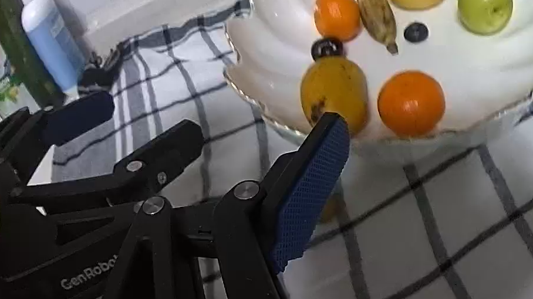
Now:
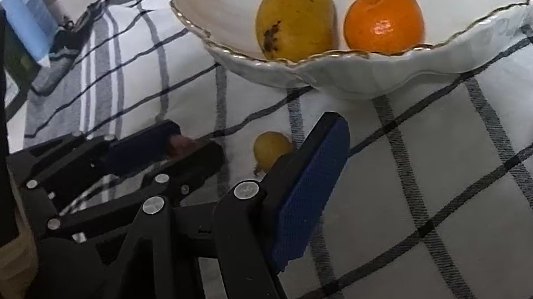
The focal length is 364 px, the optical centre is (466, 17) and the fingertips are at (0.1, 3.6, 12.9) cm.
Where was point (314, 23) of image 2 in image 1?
[354, 100]
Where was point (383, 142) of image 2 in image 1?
[410, 197]
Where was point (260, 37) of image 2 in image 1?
[306, 109]
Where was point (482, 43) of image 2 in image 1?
[495, 126]
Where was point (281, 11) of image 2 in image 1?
[325, 88]
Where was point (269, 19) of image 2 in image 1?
[314, 95]
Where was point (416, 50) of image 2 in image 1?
[444, 135]
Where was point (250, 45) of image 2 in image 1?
[296, 114]
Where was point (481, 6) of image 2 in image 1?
[492, 85]
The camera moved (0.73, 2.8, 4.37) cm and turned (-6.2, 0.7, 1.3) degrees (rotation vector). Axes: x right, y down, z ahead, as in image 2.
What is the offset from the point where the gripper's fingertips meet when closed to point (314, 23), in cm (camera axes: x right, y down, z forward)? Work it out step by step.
Match in image 1: (354, 100)
Lens distortion: small
With the camera's turn undone = (354, 100) rotated by (6.2, -0.7, -1.3) degrees = (353, 62)
Shift in x = 353 − 314 = 39 px
Pixels from centre = 353 − 466 = -113 px
Depth = (focal length × move right − pixels from centre × move ahead) ÷ shift = (364 × 0.73 − (-113) × 4.37) ÷ 39 = (265.72 − (-493.81)) ÷ 39 = 759.53 ÷ 39 = 19.5 cm
Right of the camera ≈ -8.7 cm
Down from the camera ≈ 0.4 cm
Offset = (right, down, depth) − fingertips = (-8.7, 0.4, 19.5) − (0.1, 3.6, 12.9) = (-8.8, -3.2, 6.6) cm
If I closed now, would that point be between the fingertips? no
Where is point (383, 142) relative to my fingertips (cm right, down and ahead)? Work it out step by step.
Match in image 1: (410, 197)
Lens distortion: noticeable, but triangulation still works here
With the camera's turn undone = (410, 197) rotated by (6.2, -0.7, -1.3) degrees = (412, 152)
Shift in x = 412 − 383 = 29 px
Pixels from centre = 412 − 466 = -54 px
Depth = (focal length × move right − pixels from centre × move ahead) ÷ shift = (364 × 0.73 − (-54) × 4.37) ÷ 29 = (265.72 − (-235.98)) ÷ 29 = 501.7 ÷ 29 = 17.3 cm
Right of the camera ≈ -4.2 cm
Down from the camera ≈ 6.4 cm
Offset = (right, down, depth) − fingertips = (-4.2, 6.4, 17.3) − (0.1, 3.6, 12.9) = (-4.3, 2.8, 4.4) cm
If I closed now, would that point be between the fingertips? no
